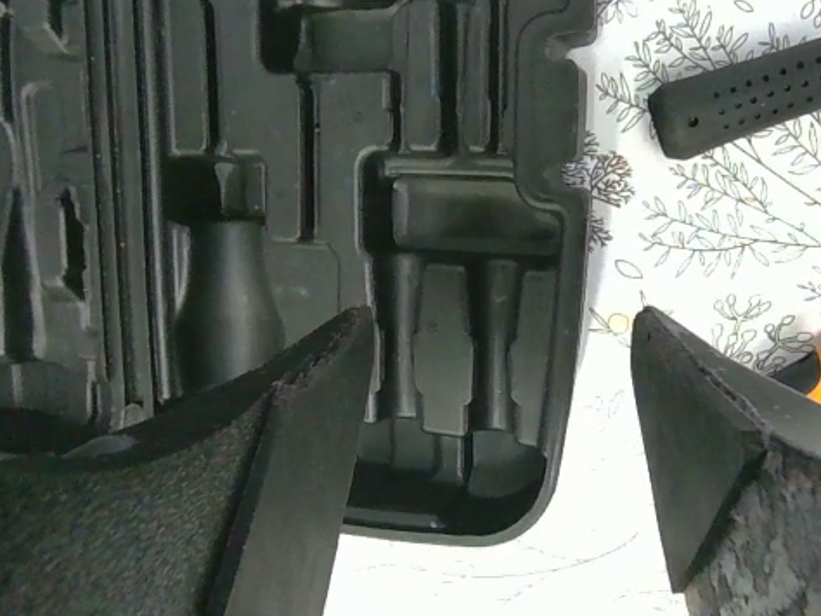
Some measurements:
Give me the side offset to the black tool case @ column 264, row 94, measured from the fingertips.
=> 73 mm to the left
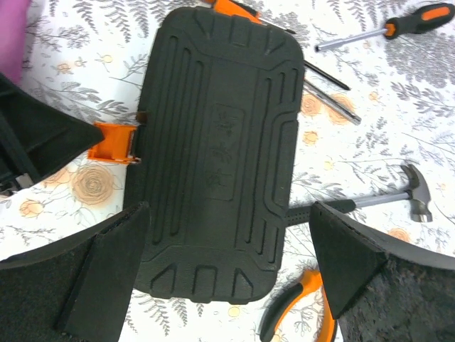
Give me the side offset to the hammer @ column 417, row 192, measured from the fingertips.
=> 236 mm to the right
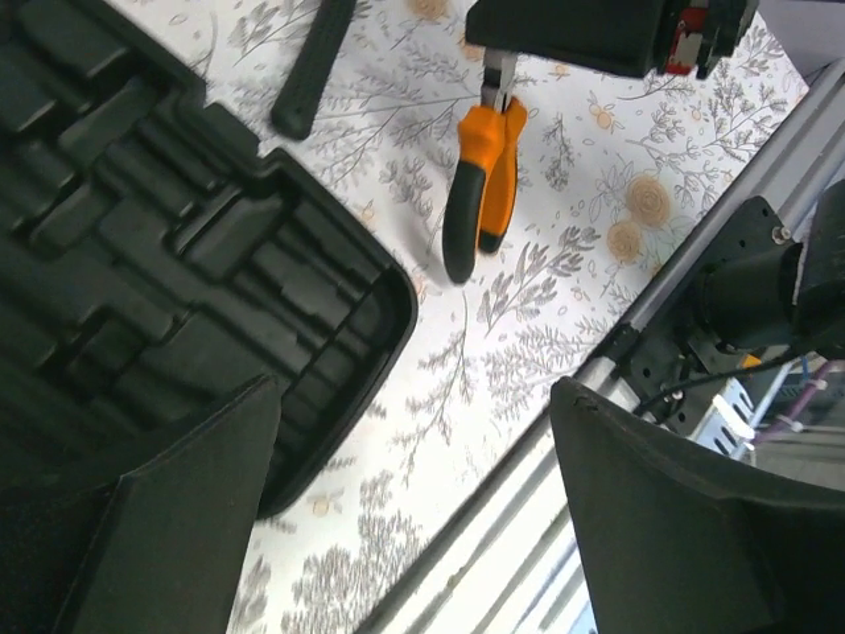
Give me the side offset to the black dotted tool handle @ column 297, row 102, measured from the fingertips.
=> 62 mm to the left
